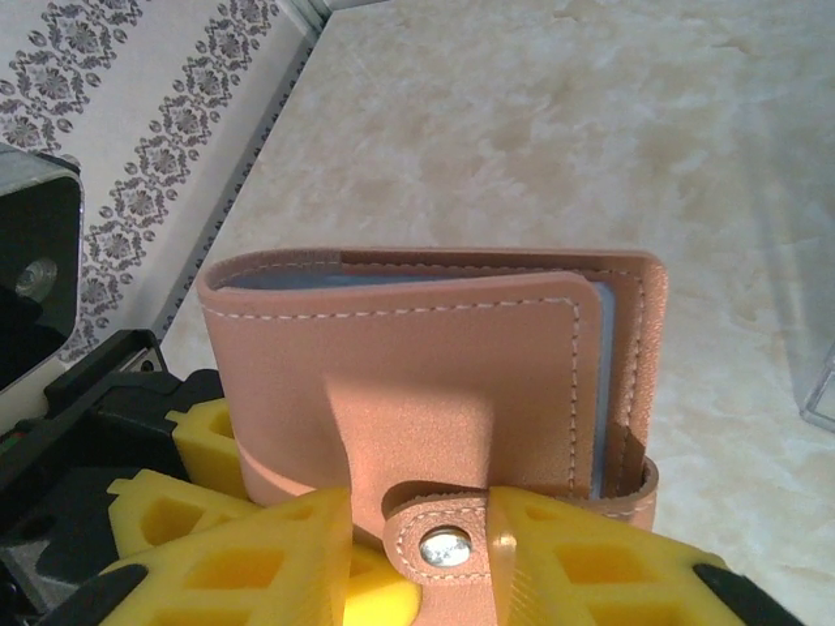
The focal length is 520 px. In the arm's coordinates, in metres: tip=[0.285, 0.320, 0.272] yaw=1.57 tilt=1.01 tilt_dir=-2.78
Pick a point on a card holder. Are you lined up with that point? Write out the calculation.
Card holder: pixel (431, 378)
Where the gripper would land if lowered vertically: (641, 551)
Error right in the image ~ 0.012 m (as if seen from straight overhead; perspective puts the point's pixel left of the landing spot)
Error up in the image ~ 0.018 m
Image right, in the arm's axes = (cos(yaw), sin(yaw)) = (cos(1.57), sin(1.57)) = (0.001, 1.000)
Image up, in the arm's axes = (-sin(yaw), cos(yaw)) = (-1.000, 0.001)
Move = error right * image right + error up * image up = 0.012 * (0.001, 1.000) + 0.018 * (-1.000, 0.001) = (-0.018, 0.012) m
New position = tip + move = (0.285, 0.320) + (-0.018, 0.012) = (0.267, 0.332) m
Length of the move = sqrt((-0.018)**2 + 0.012**2) = 0.022 m
Lined up (within 0.02 m)? 0.022 >= 0.02, so no
